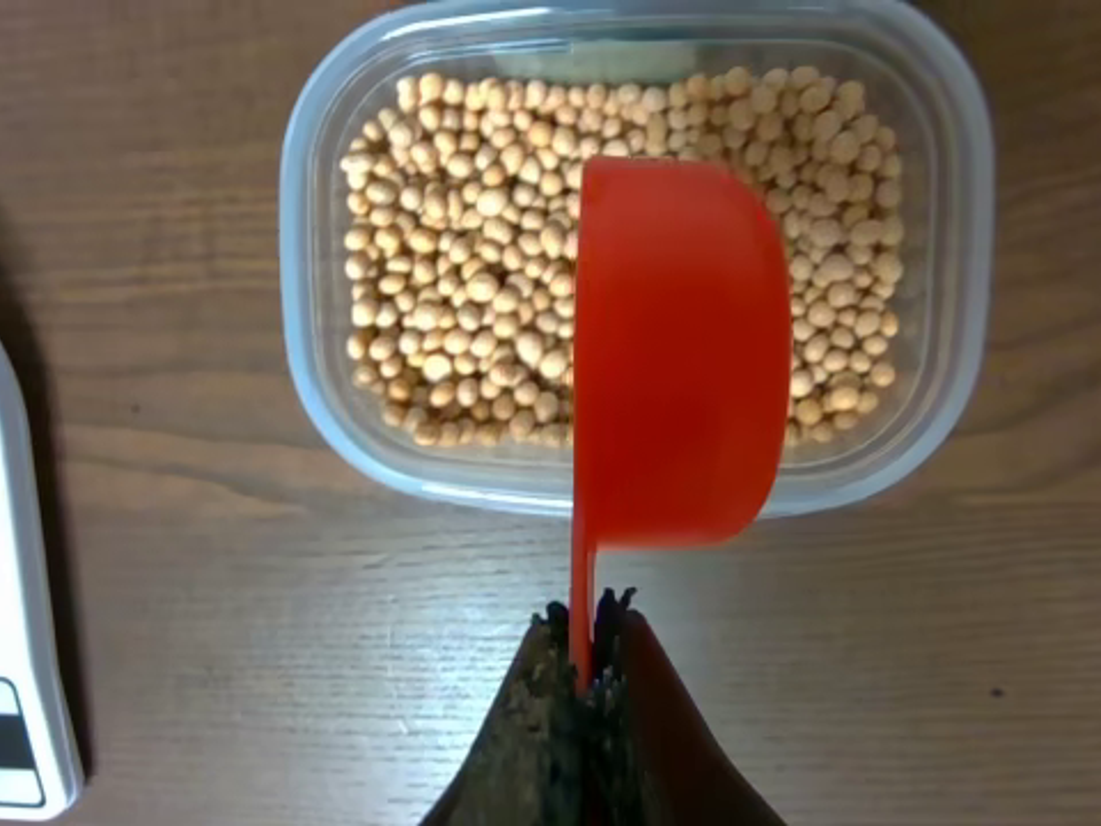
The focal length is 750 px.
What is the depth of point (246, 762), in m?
0.28
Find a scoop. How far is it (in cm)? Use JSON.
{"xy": [682, 343], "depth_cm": 9.0}
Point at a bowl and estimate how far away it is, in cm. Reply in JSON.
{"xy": [647, 42], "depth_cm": 17.1}
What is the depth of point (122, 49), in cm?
25.1
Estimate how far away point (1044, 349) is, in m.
0.23
